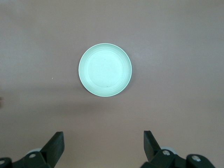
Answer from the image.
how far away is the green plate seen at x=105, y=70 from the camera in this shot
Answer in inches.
around 23.2 in

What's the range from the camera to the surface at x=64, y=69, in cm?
around 58.8 cm

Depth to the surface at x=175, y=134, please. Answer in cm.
around 63.4 cm

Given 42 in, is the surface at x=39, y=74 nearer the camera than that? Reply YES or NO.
YES

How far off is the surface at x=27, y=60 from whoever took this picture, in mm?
around 580 mm

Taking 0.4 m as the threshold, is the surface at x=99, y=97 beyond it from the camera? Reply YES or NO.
YES

